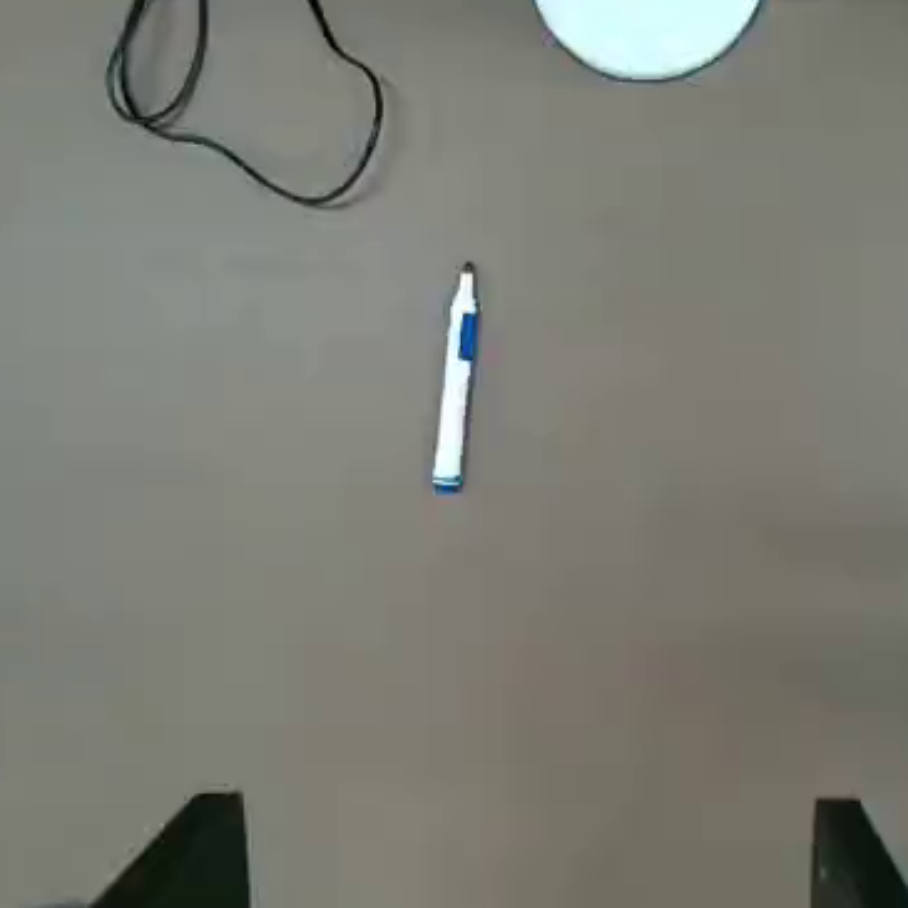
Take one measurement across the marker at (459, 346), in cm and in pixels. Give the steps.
Actual size ≈ 13.6 cm
Endpoints: (445, 492), (468, 264)
Size in the image = √((468 − 445)² + (492 − 264)²) = 229 px
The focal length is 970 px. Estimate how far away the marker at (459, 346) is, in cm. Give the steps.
Distance = focal length × actual size ÷ size in the image = 970 × 13.6 ÷ 229 = 57.6 cm
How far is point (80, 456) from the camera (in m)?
0.589
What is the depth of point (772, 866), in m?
0.611
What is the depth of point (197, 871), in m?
0.124
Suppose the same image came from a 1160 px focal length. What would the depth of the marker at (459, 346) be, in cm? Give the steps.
Distance = focal length × actual size ÷ size in the image = 1160 × 13.6 ÷ 229 = 68.9 cm
